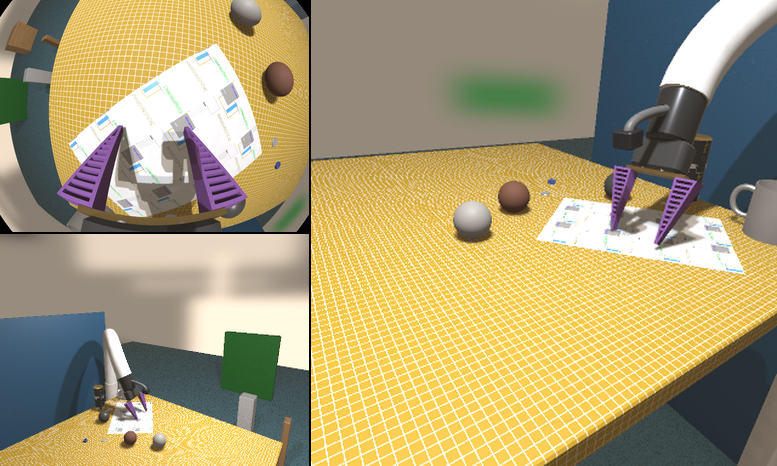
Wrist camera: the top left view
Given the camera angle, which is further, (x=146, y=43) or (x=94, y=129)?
(x=94, y=129)

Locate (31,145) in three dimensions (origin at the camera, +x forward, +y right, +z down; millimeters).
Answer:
(1292, -2542, 612)

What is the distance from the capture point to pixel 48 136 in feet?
3.888

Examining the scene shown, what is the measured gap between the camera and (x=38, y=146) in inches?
49.25

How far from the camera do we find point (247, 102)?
13.3cm

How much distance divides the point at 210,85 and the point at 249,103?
0.246ft

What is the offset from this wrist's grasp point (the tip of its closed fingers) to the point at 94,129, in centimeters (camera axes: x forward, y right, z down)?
(1.3, -8.8, 0.3)

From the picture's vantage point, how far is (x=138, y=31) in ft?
0.436

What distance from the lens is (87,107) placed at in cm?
15.2

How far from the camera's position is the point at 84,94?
0.150m

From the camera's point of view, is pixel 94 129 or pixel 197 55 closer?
pixel 197 55

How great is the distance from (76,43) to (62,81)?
0.073 metres

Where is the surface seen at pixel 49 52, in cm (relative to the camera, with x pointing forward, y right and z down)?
(102.6, -161.0, -97.8)

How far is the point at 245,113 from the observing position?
0.135m

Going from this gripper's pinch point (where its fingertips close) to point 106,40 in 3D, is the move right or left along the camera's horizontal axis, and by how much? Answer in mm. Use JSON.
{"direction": "left", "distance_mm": 72}

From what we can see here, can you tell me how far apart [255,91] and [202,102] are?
4.00 inches

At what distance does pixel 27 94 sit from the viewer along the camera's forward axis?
1.156 metres

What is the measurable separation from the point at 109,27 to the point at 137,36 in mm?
55

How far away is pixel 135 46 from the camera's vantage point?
0.447ft

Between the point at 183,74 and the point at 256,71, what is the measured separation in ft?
0.435

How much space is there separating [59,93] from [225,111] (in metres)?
0.275

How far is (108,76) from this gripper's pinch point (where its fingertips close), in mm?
96

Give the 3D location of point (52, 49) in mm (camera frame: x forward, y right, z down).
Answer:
(1018, -1535, -1002)
